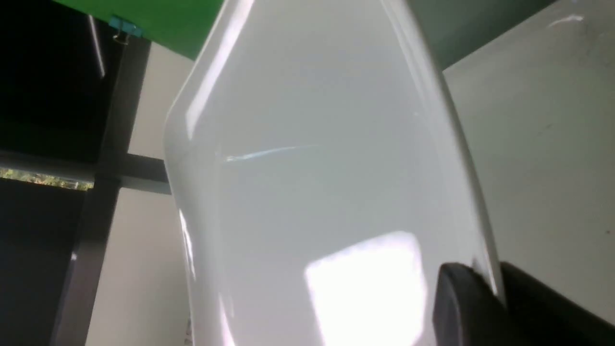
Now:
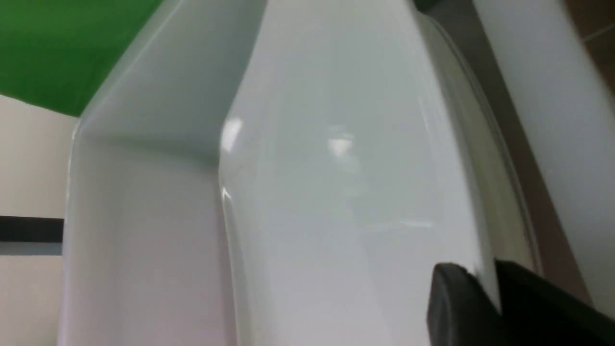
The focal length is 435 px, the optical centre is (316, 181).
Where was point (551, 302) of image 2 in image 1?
on the gripper
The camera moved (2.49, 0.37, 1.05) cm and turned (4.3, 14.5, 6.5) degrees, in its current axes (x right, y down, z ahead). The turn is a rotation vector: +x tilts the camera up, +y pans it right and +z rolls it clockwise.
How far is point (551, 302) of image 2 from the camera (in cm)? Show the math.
In image 1: it moves with the camera, so can't triangulate
Estimated depth ≈ 8.7 cm
